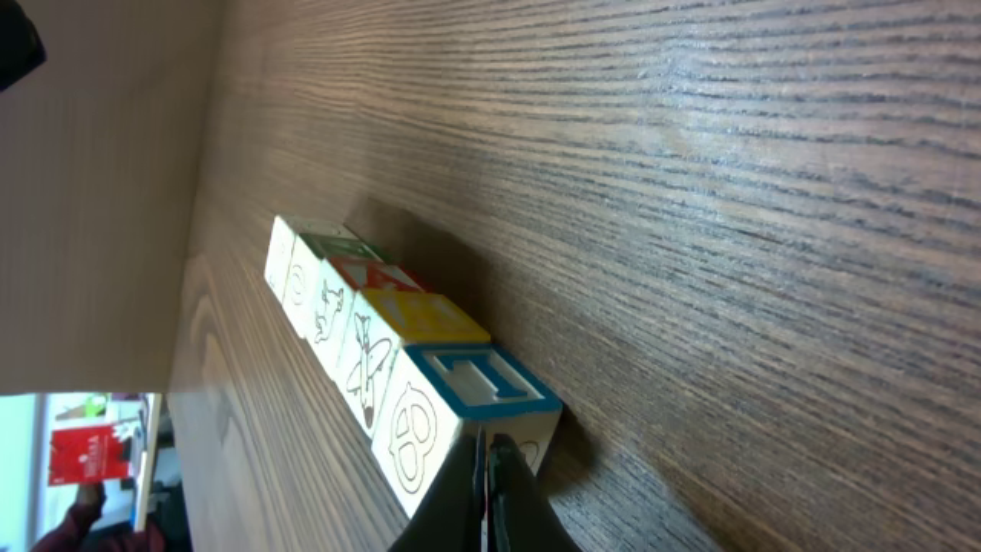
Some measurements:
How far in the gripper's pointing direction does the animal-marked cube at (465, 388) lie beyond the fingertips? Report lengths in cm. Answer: 1.6
